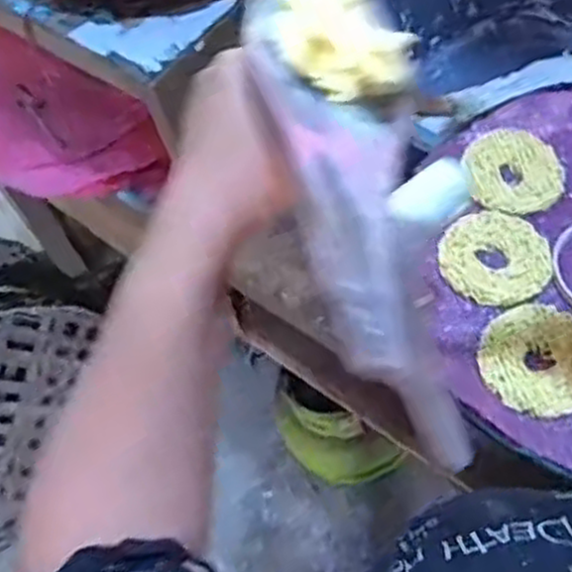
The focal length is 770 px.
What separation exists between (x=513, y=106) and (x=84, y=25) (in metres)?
0.405

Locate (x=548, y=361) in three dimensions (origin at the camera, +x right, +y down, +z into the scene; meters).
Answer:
(0.175, 0.050, 0.501)

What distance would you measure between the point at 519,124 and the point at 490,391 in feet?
0.783

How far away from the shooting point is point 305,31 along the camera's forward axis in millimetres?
283

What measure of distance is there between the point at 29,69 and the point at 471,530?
0.757m

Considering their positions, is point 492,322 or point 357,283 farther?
point 492,322

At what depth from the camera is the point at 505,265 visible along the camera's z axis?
549 mm

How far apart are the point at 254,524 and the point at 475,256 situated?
1014 millimetres

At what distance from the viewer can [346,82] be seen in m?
0.285

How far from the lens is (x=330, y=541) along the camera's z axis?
56.33 inches

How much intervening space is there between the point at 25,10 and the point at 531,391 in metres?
0.588

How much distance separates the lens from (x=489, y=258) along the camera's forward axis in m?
0.555

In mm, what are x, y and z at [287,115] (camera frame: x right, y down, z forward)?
(1, -63, 278)

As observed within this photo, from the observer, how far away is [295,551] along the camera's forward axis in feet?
4.697

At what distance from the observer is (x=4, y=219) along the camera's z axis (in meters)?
1.530

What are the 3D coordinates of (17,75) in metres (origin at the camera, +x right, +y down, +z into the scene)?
(-0.303, -0.243, 0.907)

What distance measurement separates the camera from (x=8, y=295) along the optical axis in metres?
1.576

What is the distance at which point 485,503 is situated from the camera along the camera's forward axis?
1.240 feet

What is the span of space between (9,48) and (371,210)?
0.761 m
